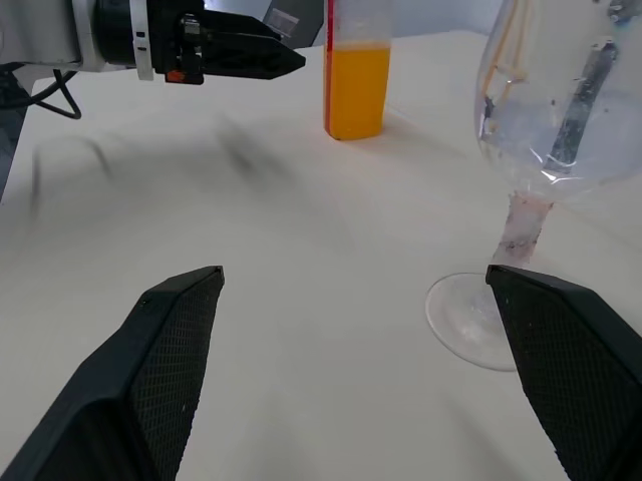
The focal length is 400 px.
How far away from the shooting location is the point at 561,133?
13.9 cm

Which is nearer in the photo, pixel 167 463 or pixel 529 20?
pixel 167 463

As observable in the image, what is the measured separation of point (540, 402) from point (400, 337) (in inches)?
5.46

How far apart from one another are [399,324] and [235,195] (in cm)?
17.3

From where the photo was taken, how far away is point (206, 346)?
90 mm

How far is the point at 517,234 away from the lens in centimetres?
17.6

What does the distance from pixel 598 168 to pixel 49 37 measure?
32.8cm

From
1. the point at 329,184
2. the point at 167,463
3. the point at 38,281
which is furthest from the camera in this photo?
the point at 329,184

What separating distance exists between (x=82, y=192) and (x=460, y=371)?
0.315 meters

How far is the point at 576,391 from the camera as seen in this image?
68 mm

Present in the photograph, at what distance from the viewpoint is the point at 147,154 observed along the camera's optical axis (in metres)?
0.377

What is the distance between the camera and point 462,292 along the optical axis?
0.243 metres

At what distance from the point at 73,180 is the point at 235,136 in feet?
0.512

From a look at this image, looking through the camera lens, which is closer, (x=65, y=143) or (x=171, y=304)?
(x=171, y=304)

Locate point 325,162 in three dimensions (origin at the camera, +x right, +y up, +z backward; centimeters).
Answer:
(1.2, 7.3, -37.4)

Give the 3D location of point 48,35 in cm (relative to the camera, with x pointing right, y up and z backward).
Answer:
(-17.9, 13.9, -26.5)

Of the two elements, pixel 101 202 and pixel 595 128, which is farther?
pixel 101 202

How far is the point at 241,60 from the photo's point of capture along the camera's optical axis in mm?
303

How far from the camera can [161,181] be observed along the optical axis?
0.340 meters

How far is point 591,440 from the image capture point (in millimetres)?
65

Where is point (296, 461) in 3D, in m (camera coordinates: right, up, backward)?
(-0.006, -0.090, -0.159)

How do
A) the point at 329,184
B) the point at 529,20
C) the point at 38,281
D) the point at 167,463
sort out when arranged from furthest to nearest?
the point at 329,184 > the point at 38,281 > the point at 529,20 > the point at 167,463

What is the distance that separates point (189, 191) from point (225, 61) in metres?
0.106
